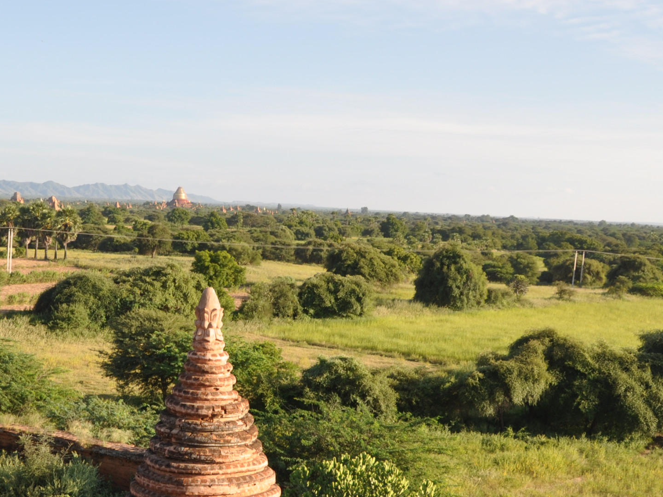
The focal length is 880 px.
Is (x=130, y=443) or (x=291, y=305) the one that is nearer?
(x=130, y=443)

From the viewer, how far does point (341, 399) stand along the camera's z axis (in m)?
23.9

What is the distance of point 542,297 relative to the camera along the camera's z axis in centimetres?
5811

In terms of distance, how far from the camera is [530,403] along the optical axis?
26.7 m

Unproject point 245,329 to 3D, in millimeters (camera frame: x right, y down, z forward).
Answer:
(-3941, 3696, 40042)

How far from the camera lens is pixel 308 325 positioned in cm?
4155

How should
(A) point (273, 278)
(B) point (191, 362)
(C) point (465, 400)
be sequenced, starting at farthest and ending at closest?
(A) point (273, 278) > (C) point (465, 400) > (B) point (191, 362)

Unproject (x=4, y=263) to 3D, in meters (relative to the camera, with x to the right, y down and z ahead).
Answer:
(-21.81, 0.99, 56.35)

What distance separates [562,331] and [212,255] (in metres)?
19.6

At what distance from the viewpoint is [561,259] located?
7709cm

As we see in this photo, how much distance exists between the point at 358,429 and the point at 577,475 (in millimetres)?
8064

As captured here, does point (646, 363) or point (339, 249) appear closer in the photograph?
point (646, 363)

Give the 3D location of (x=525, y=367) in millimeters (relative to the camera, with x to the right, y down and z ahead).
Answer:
(5351, 3422, 26257)

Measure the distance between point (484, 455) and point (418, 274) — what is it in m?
31.9

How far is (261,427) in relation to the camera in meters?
18.2

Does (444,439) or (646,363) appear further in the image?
(646,363)

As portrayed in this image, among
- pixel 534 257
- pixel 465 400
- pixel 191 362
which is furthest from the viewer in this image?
pixel 534 257

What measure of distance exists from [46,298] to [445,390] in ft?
64.1

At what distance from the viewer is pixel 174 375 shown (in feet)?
82.4

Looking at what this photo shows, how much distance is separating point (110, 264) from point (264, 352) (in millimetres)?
37306

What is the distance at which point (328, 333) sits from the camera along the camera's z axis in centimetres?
3946

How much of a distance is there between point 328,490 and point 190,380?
570cm

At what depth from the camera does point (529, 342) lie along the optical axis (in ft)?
92.4
